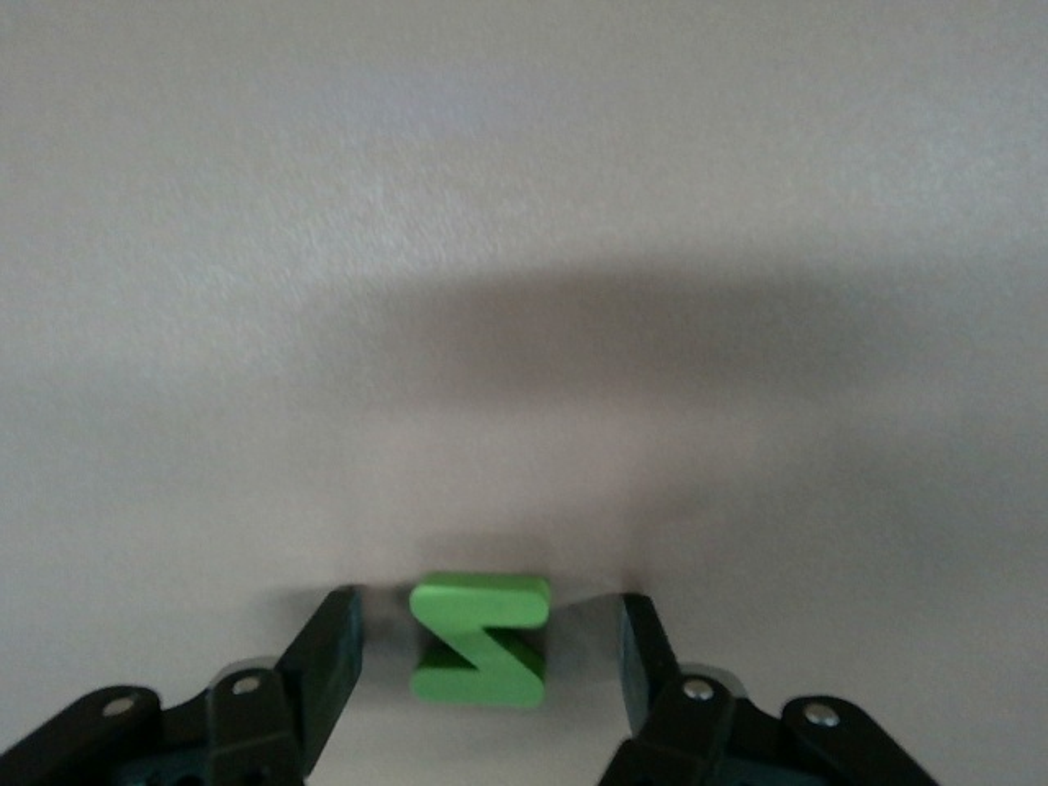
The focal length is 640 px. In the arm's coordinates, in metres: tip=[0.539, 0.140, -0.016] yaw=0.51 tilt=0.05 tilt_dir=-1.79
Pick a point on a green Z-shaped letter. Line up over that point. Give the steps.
Green Z-shaped letter: pixel (480, 639)
Where the gripper would land: (489, 640)
Offset right in the picture: about 0.000 m
Offset up in the picture: about 0.010 m
Picture right, in the arm's axes = (cos(yaw), sin(yaw)) = (cos(0.51), sin(0.51)) = (0.873, 0.488)
Picture up, in the arm's axes = (-sin(yaw), cos(yaw)) = (-0.488, 0.873)
Move = offset right * picture right + offset up * picture up = 0.000 * (0.873, 0.488) + 0.010 * (-0.488, 0.873) = (-0.005, 0.009) m
New position = tip + move = (0.539, 0.140) + (-0.005, 0.009) = (0.534, 0.149) m
Distance to move = sqrt((-0.005)^2 + 0.009^2) = 0.010 m
Lined up already (within 0.02 m)? 0.010 < 0.02, so yes
